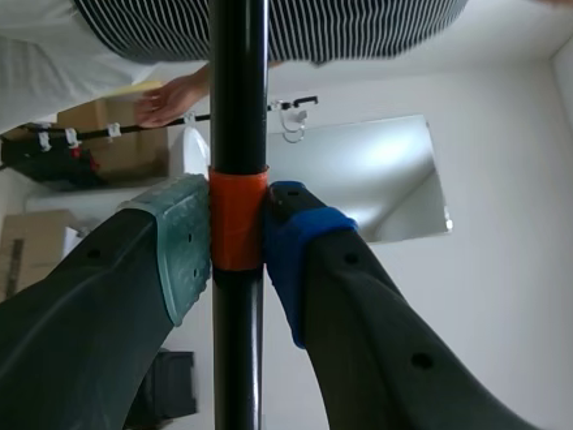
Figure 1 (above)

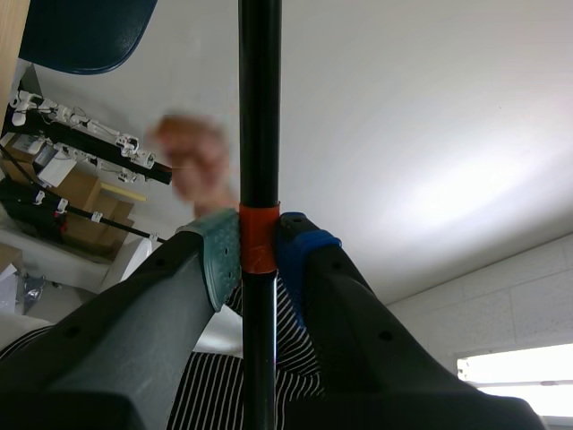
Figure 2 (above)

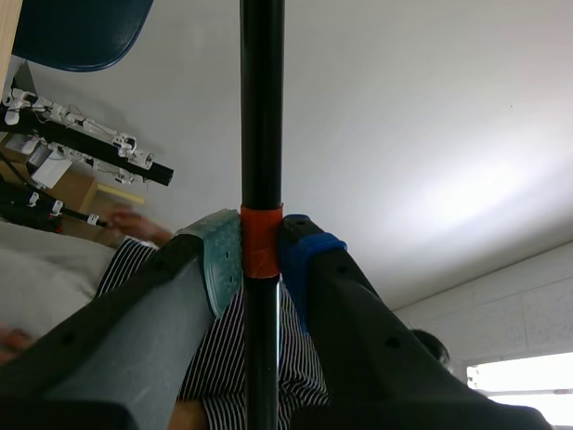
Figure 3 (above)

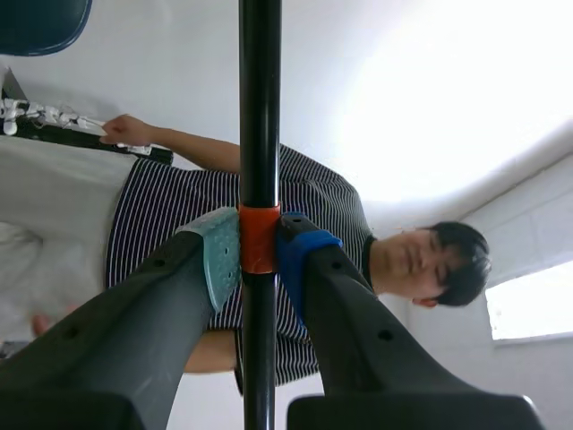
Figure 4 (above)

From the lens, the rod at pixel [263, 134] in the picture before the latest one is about 11.0cm away.
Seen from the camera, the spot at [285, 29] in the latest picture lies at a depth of 119.1cm.
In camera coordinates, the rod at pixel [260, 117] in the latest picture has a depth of 10.9cm.
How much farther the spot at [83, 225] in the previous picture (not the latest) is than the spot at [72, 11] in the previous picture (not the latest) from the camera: 164.8cm.
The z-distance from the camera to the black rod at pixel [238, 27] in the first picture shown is 10.6cm.
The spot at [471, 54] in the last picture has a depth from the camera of 123.9cm.
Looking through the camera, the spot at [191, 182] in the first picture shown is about 11.8cm away.
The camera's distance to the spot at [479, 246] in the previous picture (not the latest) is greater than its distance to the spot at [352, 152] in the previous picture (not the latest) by 33.5cm.
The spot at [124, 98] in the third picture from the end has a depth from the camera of 144.8cm.
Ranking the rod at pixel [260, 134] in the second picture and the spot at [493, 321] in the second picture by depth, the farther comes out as the spot at [493, 321] in the second picture.
